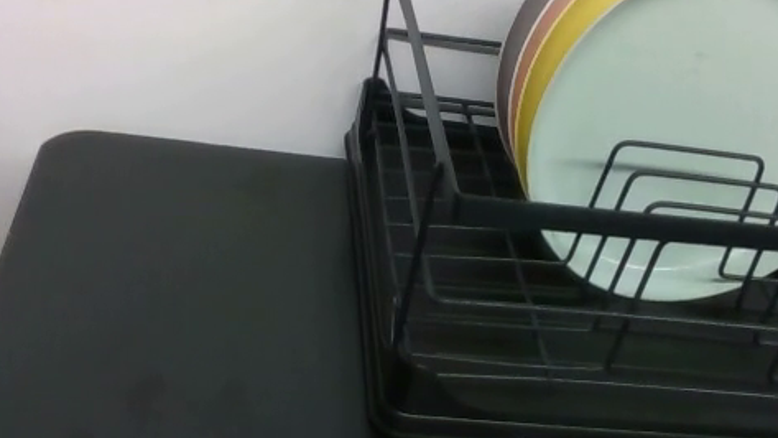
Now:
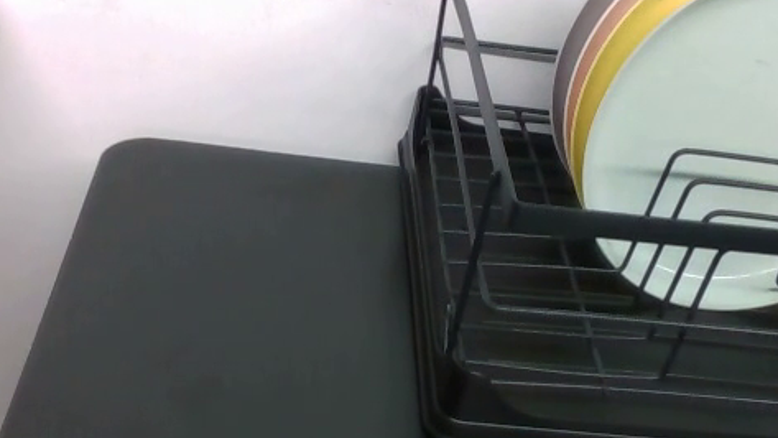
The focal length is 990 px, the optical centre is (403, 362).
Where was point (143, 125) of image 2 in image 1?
[83, 117]
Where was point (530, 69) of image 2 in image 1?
[474, 62]
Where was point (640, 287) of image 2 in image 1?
[585, 278]
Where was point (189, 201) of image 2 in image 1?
[131, 195]
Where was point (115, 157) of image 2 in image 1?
[55, 150]
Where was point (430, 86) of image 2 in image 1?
[375, 78]
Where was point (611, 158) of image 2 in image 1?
[555, 151]
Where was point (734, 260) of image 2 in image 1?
[676, 251]
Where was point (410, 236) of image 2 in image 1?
[356, 229]
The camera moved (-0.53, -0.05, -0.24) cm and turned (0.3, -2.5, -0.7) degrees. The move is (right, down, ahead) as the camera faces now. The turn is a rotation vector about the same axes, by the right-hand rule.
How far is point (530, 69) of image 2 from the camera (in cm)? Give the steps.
In image 1: (474, 62)
Lens distortion: small
With the camera's turn undone = (474, 62) rotated by (-0.3, 2.5, 0.7) degrees = (521, 68)
Disparity in x = 521 - 530 = -9 px, too small to triangulate
Depth by eye ≈ 70.7 cm
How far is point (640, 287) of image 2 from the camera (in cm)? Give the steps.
In image 1: (585, 278)
Lens distortion: small
With the camera's turn undone = (585, 278) rotated by (-0.3, 2.5, 0.7) degrees = (631, 285)
Disparity in x = 631 - 640 = -9 px, too small to triangulate
Depth by eye ≈ 57.9 cm
